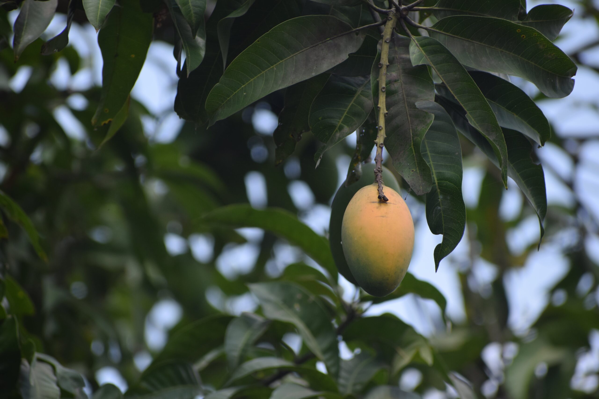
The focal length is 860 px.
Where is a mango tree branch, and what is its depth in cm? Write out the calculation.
Pixel: (383, 103)
Edge pixels: (380, 198), (388, 13)
Size in the image = √((388 - 380)² + (198 - 13)²) = 185 px
Actual size ≈ 17.1 cm
Depth = focal length · actual size / size in the image = 860 · 17.1 / 185 = 79.5 cm
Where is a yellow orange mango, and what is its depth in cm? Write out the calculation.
Pixel: (377, 239)
Edge pixels: (375, 183), (380, 295)
Size in the image = √((380 - 375)² + (295 - 183)²) = 112 px
Actual size ≈ 10.3 cm
Depth = focal length · actual size / size in the image = 860 · 10.3 / 112 = 79.1 cm
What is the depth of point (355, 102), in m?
0.864
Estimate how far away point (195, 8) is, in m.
0.822
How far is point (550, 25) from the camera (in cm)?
89.6
